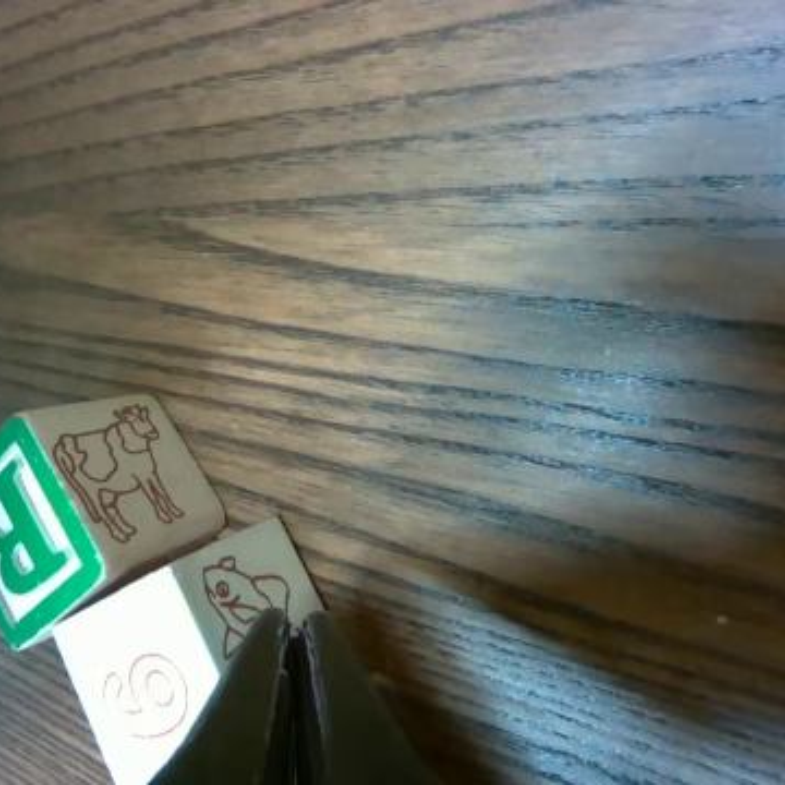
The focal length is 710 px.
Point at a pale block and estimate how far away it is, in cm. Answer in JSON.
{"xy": [151, 642], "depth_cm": 9.9}
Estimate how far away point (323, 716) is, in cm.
6.5
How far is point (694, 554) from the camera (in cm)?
9.0
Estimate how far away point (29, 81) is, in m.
0.14
